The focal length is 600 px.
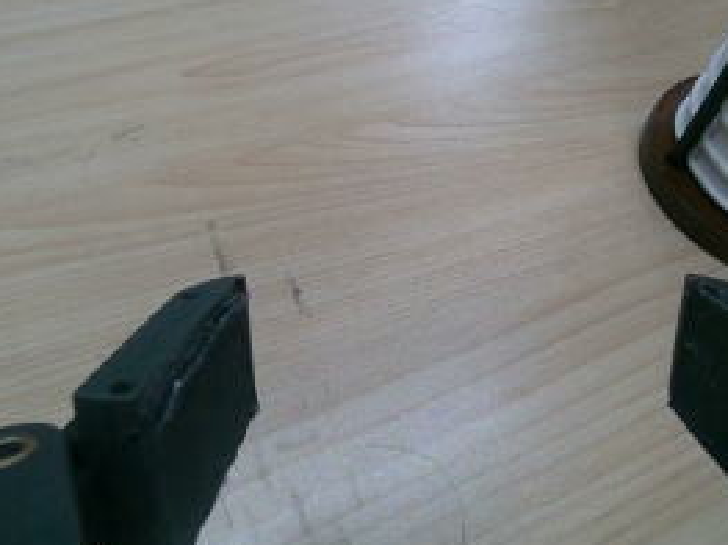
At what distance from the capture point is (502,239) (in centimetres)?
22.1

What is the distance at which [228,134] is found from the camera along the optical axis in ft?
0.802

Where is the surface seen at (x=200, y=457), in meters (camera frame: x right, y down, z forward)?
(-0.022, 0.025, 0.081)

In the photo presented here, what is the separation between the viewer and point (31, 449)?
66mm

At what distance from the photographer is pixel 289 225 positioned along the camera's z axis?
0.221 m

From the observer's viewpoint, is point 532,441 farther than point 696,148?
No

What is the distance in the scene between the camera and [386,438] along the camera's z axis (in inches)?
7.10

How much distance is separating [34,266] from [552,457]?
180 millimetres

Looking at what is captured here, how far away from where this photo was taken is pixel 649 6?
11.96 inches

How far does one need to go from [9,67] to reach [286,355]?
180mm

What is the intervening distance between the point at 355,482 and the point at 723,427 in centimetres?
11.2

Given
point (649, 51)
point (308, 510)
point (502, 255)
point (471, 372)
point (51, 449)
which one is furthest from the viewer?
point (649, 51)

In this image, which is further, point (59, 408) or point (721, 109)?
point (721, 109)

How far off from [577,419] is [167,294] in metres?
0.139

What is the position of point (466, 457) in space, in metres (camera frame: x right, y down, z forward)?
(0.031, 0.056, 0.178)

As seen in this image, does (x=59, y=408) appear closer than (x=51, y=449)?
No

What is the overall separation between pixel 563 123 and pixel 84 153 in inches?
7.67

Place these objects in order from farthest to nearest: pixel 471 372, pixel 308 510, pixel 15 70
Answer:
1. pixel 15 70
2. pixel 471 372
3. pixel 308 510

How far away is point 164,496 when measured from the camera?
71 mm

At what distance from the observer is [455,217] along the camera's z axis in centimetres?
22.6

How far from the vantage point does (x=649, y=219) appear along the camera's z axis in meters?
0.229

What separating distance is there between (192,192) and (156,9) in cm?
11.3

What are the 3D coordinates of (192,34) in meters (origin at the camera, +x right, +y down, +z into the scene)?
(-0.077, -0.107, 0.276)
